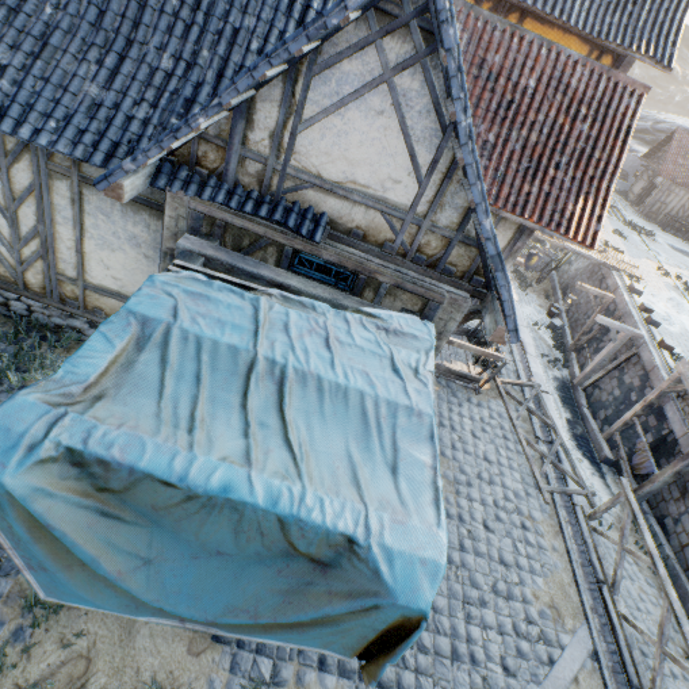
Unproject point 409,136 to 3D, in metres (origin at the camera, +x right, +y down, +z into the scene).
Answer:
(0.71, -2.28, 4.71)

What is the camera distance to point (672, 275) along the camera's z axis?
23.5 meters

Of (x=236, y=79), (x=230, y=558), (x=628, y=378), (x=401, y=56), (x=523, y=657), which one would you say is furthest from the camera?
(x=628, y=378)

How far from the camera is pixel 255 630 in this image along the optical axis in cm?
358

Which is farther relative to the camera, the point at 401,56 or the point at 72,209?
the point at 72,209

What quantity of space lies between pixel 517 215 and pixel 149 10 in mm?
7615

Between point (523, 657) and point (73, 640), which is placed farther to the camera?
point (523, 657)

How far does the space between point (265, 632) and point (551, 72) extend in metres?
11.5

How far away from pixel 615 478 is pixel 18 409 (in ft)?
50.9

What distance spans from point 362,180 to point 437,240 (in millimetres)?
1196

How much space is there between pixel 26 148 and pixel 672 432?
53.6ft

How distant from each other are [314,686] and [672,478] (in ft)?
37.0

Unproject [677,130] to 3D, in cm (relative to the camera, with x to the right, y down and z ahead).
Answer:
(2484, -1597, 3235)

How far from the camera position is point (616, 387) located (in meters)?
15.8

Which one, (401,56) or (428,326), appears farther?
(428,326)

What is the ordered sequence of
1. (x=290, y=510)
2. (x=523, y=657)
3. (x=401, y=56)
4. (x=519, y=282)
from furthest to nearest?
1. (x=519, y=282)
2. (x=523, y=657)
3. (x=401, y=56)
4. (x=290, y=510)

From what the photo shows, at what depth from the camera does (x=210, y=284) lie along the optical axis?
179 inches

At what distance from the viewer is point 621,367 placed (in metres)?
16.2

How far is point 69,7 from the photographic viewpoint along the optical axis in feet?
16.9

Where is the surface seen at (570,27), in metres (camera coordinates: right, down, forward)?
(6.04, -8.47, 11.55)

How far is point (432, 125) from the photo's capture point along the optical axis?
4.65 m

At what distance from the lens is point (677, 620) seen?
19.4ft

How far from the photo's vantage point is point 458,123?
3910 millimetres
